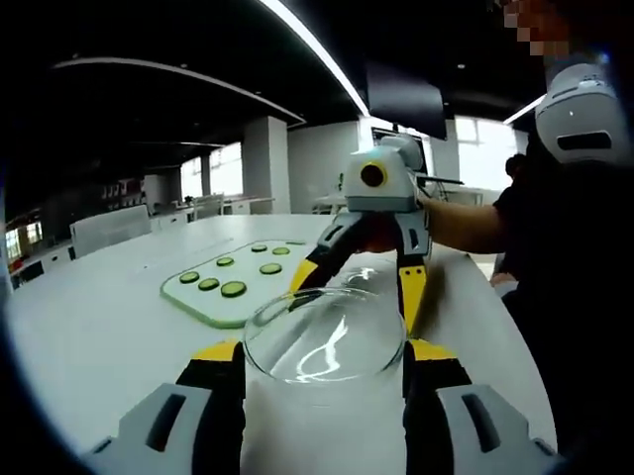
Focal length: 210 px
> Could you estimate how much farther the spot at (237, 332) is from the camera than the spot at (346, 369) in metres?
0.06 meters.
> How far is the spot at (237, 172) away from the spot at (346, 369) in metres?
5.86 meters.
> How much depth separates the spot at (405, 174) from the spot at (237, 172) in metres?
4.93 meters.
